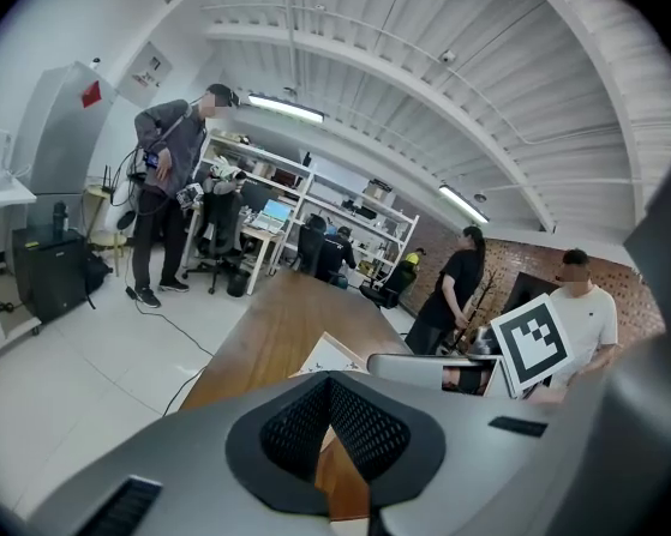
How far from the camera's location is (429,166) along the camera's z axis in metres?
2.857

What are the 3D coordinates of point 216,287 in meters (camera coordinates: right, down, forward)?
(-1.289, 0.200, 1.745)

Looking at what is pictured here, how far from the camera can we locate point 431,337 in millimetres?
1442

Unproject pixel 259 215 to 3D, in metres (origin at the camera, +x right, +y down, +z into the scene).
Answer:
(-0.978, -0.695, 2.214)

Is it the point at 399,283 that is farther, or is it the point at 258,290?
the point at 399,283

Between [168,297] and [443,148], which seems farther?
[443,148]

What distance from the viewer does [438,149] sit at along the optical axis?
230.0 centimetres

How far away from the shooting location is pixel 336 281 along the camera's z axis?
2.084 m

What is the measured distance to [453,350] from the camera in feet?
8.320

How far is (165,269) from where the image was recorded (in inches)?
46.95

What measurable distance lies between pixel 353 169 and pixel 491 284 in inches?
136.17

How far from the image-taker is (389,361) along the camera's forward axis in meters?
0.172

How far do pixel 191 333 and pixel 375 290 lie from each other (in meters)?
2.444

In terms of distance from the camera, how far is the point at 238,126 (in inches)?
115.95

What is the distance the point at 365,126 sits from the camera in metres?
2.555

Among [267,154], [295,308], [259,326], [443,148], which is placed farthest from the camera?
[267,154]

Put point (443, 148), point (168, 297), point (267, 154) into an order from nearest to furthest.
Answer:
point (168, 297) < point (443, 148) < point (267, 154)

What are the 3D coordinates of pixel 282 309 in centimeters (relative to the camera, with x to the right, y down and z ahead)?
(-15.9, 12.6, 52.4)

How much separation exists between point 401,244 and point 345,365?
10.357 feet

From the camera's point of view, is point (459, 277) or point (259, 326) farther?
point (459, 277)

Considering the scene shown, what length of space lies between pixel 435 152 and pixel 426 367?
334.9 cm

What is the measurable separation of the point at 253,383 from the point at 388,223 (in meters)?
4.007

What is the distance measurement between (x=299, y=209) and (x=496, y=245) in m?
3.871
